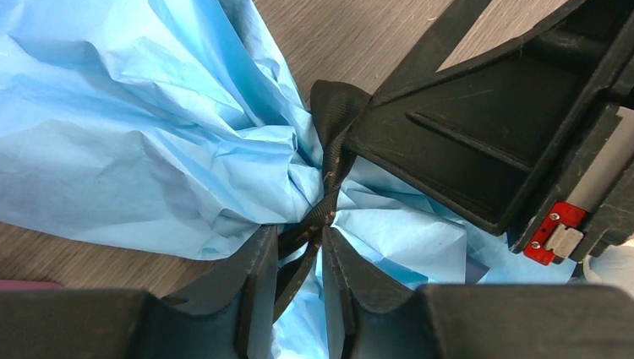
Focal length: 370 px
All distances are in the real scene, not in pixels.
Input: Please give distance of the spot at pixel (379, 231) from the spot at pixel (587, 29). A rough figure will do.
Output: 9cm
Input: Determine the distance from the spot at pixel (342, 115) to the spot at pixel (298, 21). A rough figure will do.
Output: 10cm
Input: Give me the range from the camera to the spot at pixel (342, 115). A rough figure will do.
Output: 15cm
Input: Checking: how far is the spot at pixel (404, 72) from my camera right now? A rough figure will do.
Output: 26cm
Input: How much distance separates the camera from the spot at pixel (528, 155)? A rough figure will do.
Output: 12cm
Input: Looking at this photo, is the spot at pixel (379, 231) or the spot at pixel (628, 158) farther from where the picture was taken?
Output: the spot at pixel (379, 231)
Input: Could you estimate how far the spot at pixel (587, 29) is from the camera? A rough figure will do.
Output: 11cm
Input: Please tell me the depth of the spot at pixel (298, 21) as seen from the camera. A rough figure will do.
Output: 22cm
